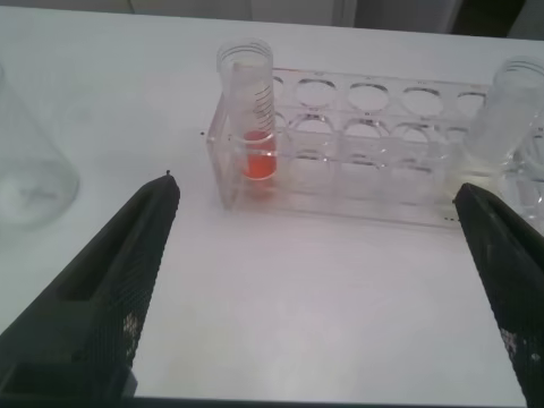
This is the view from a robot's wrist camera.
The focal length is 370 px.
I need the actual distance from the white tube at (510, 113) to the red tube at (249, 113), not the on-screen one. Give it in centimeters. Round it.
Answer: 15
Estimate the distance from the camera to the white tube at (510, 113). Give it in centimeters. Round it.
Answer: 20
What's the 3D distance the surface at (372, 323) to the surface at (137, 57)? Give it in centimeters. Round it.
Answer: 34
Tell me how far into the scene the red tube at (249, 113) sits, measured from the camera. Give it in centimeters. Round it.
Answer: 23
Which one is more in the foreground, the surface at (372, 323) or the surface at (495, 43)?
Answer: surface at (372, 323)
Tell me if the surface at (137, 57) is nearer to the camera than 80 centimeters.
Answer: yes
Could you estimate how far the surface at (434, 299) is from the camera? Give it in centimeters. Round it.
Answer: 24
